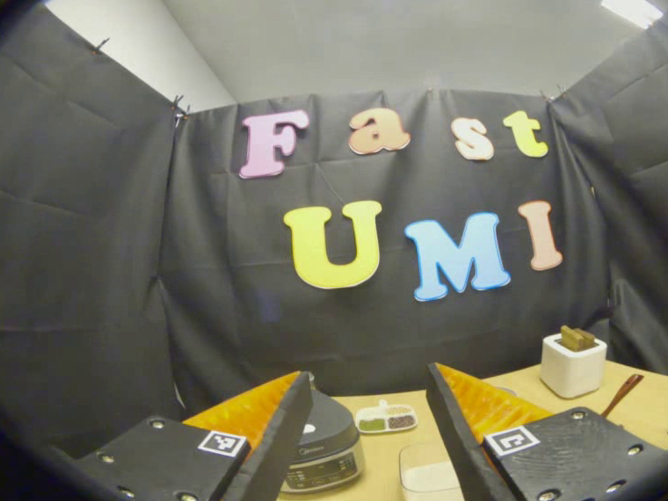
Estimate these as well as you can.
The image puts the surface at (185, 310) at a depth of 100.6 cm.
Depth-wise, of the surface at (471, 16) and the surface at (319, 158), the nearer is the surface at (319, 158).
The surface at (493, 213) sits 97.5 cm from the camera.
From the viewpoint of this photo, the surface at (434, 225) is 99.7 cm away.
